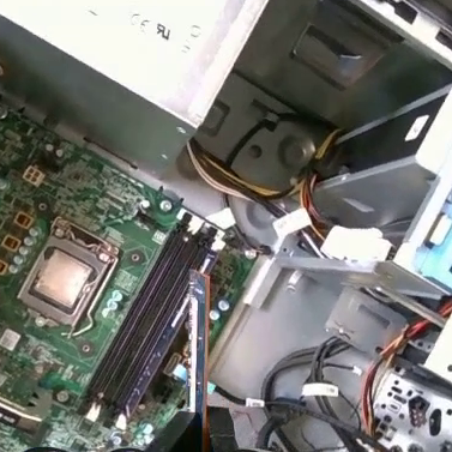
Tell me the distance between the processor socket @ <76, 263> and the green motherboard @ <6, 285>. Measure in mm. Looks like 52 mm.
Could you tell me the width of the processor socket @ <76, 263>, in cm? About 4.6 cm across.
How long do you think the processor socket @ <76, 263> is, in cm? 6.6 cm.
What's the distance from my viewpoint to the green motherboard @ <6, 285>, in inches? Close to 13.3 in.
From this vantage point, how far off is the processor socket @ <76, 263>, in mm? The depth is 337 mm.
